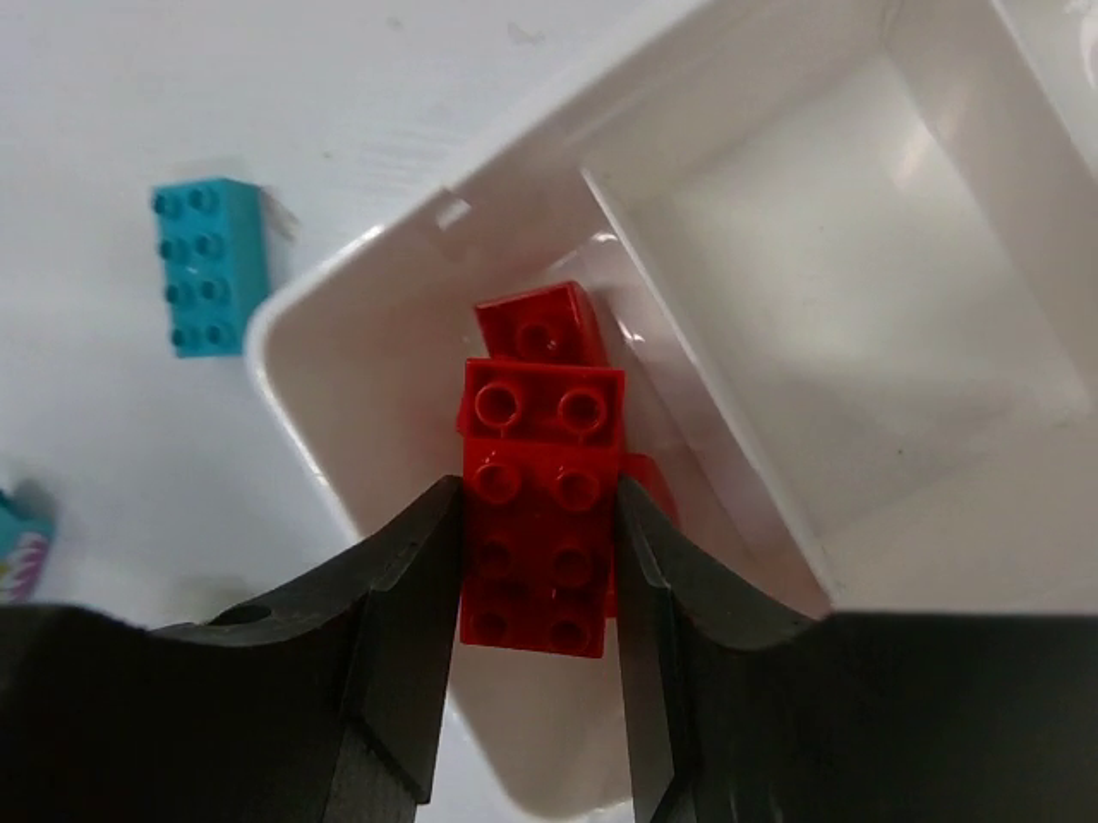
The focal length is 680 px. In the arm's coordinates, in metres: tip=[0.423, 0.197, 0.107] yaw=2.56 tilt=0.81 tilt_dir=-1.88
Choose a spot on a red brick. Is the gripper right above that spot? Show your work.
Red brick: pixel (534, 530)
Where the gripper would land: (537, 492)
Offset right in the picture ≈ 0.003 m
Offset up in the picture ≈ -0.005 m
Picture right, in the arm's axes = (cos(yaw), sin(yaw)) = (cos(2.56), sin(2.56)) = (-0.836, 0.549)
Picture up, in the arm's axes = (-sin(yaw), cos(yaw)) = (-0.549, -0.836)
Move = offset right * picture right + offset up * picture up = 0.003 * (-0.836, 0.549) + (-0.005) * (-0.549, -0.836) = (0.000, 0.006) m
New position = tip + move = (0.423, 0.197) + (0.000, 0.006) = (0.423, 0.203) m
Length of the move = sqrt(0.000^2 + 0.006^2) = 0.006 m
Lined up (within 0.02 m)? 0.006 < 0.02, so yes
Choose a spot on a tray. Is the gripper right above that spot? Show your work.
Tray: pixel (772, 292)
Where the gripper would land: (537, 492)
Offset right in the picture ≈ 0.049 m
Offset up in the picture ≈ 0.049 m
Picture right, in the arm's axes = (cos(yaw), sin(yaw)) = (cos(2.56), sin(2.56)) = (-0.836, 0.549)
Picture up, in the arm's axes = (-sin(yaw), cos(yaw)) = (-0.549, -0.836)
Move = offset right * picture right + offset up * picture up = 0.049 * (-0.836, 0.549) + 0.049 * (-0.549, -0.836) = (-0.068, -0.014) m
New position = tip + move = (0.423, 0.197) + (-0.068, -0.014) = (0.355, 0.183) m
Length of the move = sqrt((-0.068)^2 + (-0.014)^2) = 0.069 m
Lined up (within 0.02 m)? 0.069 >= 0.02, so no
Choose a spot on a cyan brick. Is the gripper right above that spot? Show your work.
Cyan brick: pixel (203, 266)
Where the gripper would land: (537, 492)
Offset right in the picture ≈ -0.149 m
Offset up in the picture ≈ 0.060 m
Picture right, in the arm's axes = (cos(yaw), sin(yaw)) = (cos(2.56), sin(2.56)) = (-0.836, 0.549)
Picture up, in the arm's axes = (-sin(yaw), cos(yaw)) = (-0.549, -0.836)
Move = offset right * picture right + offset up * picture up = -0.149 * (-0.836, 0.549) + 0.060 * (-0.549, -0.836) = (0.092, -0.132) m
New position = tip + move = (0.423, 0.197) + (0.092, -0.132) = (0.515, 0.065) m
Length of the move = sqrt(0.092^2 + (-0.132)^2) = 0.161 m
Lined up (within 0.02 m)? 0.161 >= 0.02, so no
